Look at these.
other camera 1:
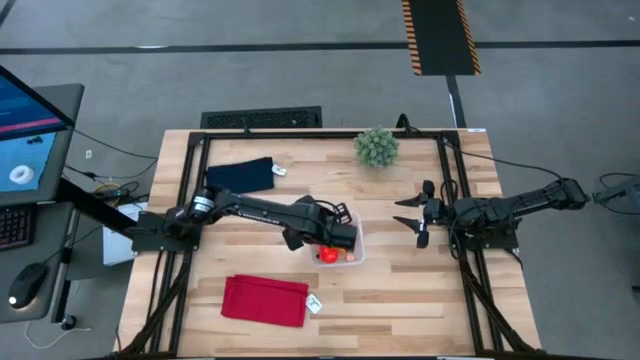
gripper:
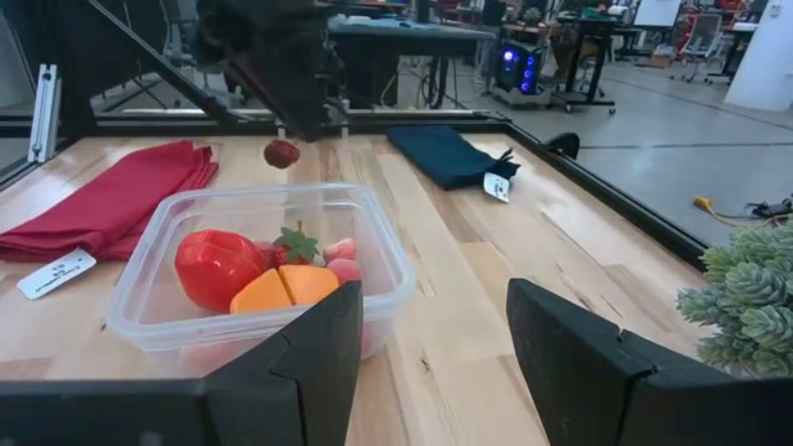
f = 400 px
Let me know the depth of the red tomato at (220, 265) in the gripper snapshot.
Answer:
about 284 mm
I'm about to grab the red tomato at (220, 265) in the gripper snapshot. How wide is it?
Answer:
about 59 mm
